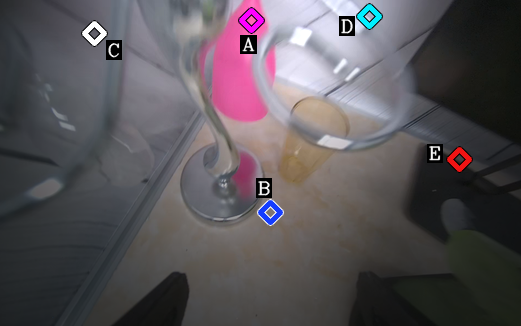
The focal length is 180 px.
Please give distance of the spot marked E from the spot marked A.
roughly 0.537 metres
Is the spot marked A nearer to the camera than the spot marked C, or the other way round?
the spot marked A
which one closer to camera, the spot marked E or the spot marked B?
the spot marked B
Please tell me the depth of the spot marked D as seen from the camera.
roughly 0.330 metres
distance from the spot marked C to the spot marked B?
roughly 0.300 metres
